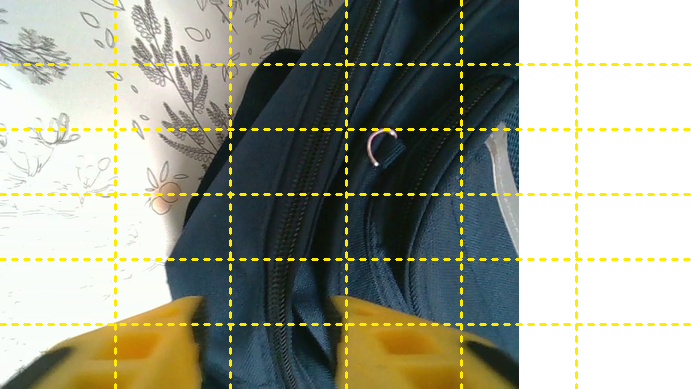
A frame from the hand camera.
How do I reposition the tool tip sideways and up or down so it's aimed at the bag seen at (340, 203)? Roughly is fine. 1 inch right / 1 inch up
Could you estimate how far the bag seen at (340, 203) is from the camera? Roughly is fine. 4 inches
